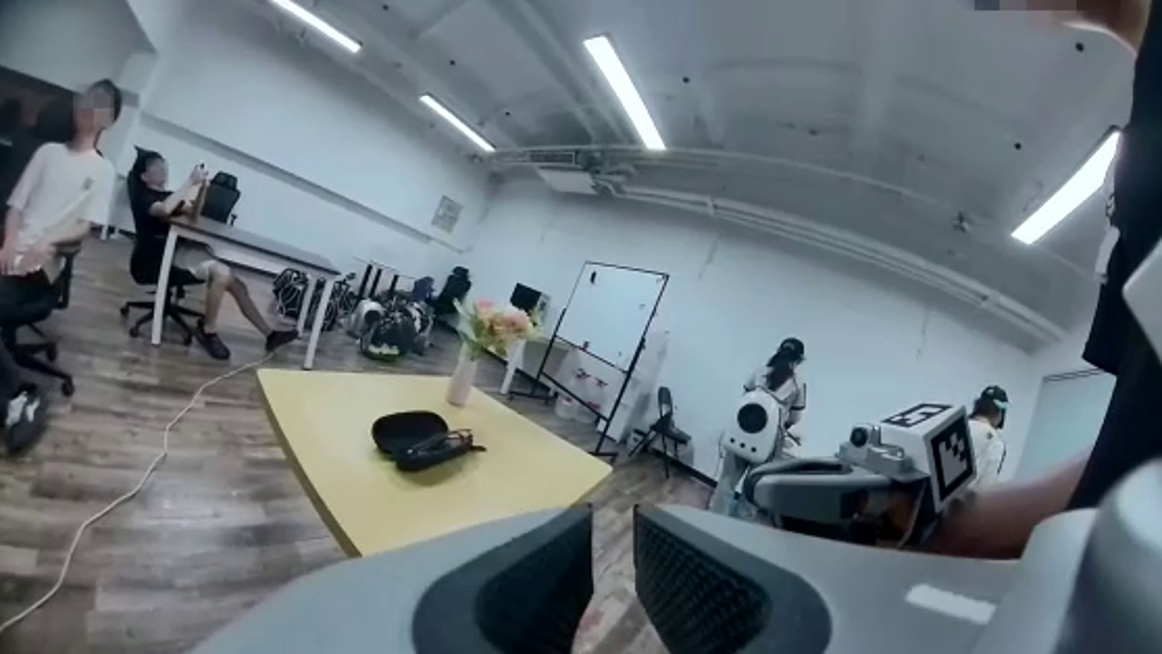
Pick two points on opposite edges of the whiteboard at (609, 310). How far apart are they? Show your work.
Real span ≈ 90.4 cm
Edges: (591, 352), (628, 268)
Span in pixels = √((628 − 591)² + (352 − 268)²) = 92 px
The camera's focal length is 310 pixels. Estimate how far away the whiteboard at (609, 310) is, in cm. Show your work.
Distance = focal length × real span ÷ span in pixels = 310 × 90.4 ÷ 92 = 304.6 cm
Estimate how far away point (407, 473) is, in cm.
45.0
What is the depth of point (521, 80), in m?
3.118
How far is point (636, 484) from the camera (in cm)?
264.7
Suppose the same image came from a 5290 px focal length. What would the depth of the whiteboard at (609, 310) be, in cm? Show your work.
Distance = focal length × real span ÷ span in pixels = 5290 × 90.4 ÷ 92 = 5198.0 cm
